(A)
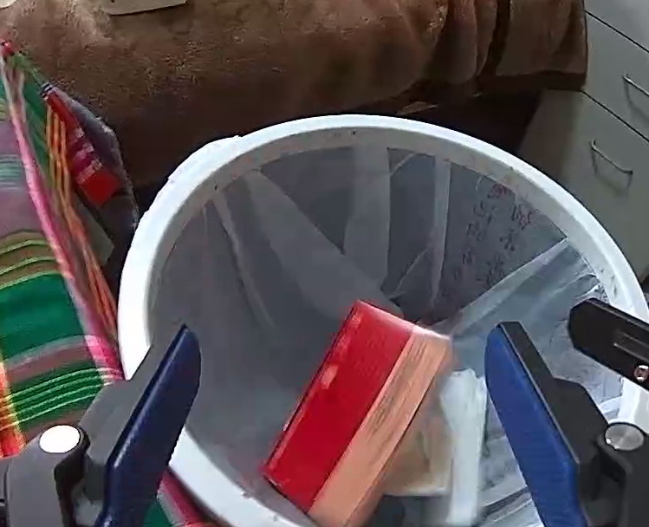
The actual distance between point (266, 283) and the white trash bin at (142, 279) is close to 4.4 inches.
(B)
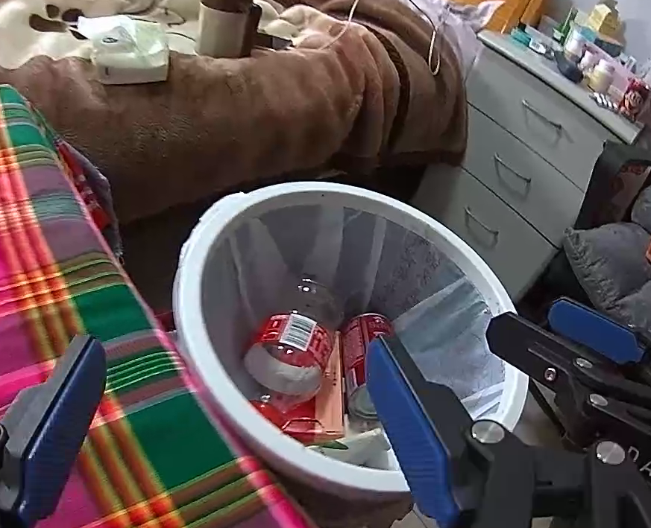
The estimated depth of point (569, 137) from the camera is 31.4 inches.
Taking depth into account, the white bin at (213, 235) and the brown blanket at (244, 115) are 14.7 inches apart.
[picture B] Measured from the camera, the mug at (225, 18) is 24.2 inches away.
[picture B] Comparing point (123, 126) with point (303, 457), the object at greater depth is point (123, 126).
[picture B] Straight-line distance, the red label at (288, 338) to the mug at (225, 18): 20.9 inches.
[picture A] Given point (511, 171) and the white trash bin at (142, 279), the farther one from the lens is point (511, 171).
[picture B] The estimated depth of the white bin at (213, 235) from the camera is 11.2 inches.
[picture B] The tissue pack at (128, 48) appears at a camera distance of 19.5 inches.
